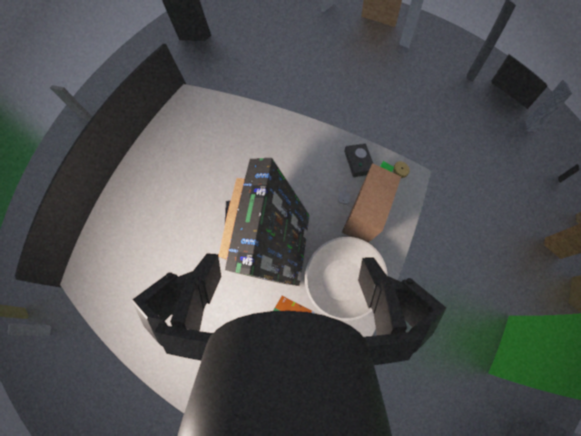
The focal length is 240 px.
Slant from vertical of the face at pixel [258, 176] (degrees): 76
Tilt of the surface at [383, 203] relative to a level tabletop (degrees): 0
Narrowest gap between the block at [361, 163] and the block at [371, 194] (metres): 0.033
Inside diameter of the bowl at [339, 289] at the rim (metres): 0.160
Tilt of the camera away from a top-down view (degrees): 18
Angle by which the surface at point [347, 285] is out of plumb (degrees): 90
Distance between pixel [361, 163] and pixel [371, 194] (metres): 0.151
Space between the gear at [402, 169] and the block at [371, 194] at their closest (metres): 0.079
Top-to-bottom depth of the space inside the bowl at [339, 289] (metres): 0.058
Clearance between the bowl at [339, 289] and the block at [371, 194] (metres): 0.014
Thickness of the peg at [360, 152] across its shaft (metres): 0.029
